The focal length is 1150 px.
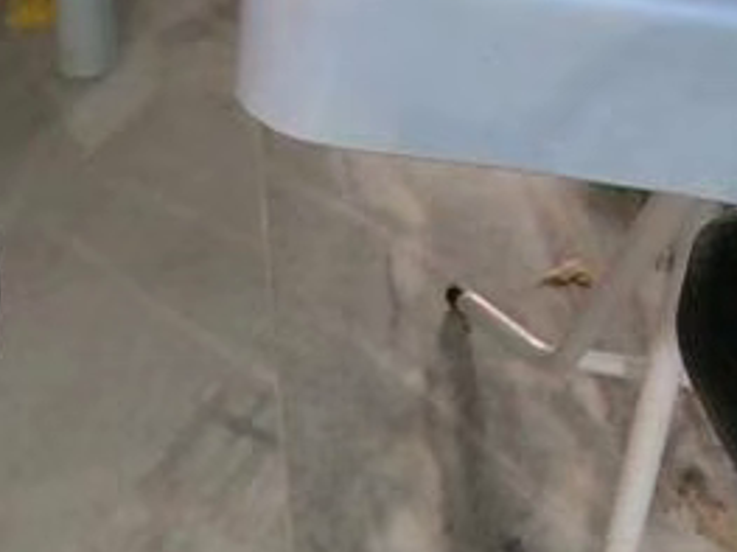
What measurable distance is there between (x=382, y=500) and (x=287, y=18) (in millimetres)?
815

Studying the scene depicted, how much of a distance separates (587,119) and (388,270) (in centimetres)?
98.0

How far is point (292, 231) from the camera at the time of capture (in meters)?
1.230

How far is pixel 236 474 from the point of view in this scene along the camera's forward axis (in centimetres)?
100.1

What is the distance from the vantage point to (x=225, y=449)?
40.09 inches

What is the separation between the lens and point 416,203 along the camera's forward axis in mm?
1278

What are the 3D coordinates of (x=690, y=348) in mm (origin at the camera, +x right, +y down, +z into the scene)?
(29, 6, 106)

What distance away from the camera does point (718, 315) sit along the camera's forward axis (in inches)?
3.95

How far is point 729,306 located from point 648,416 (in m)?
0.712

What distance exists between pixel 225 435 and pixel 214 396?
0.045m

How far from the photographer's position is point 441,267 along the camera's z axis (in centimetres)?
120.7

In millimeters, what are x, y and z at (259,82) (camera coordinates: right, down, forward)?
(-22, -40, 228)

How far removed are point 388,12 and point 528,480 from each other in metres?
0.852

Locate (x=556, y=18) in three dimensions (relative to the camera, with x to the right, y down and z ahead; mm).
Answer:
(35, -48, 210)

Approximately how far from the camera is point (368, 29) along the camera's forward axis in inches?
8.50

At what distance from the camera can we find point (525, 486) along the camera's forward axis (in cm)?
101.8

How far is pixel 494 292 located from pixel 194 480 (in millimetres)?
379

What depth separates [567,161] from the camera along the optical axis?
22.6 centimetres
